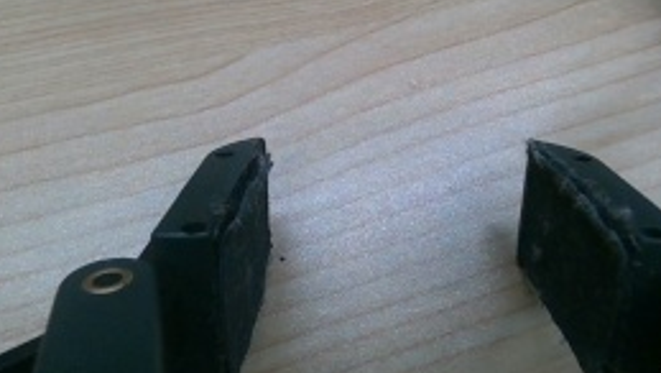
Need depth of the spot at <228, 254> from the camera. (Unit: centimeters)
Approx. 7.2 cm
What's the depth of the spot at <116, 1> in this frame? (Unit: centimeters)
Approx. 14.1 cm
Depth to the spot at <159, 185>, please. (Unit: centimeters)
Approx. 11.6 cm
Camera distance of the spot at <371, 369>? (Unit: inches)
Approx. 3.9 in
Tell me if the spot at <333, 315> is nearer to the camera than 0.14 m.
Yes
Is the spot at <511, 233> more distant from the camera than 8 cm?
Yes
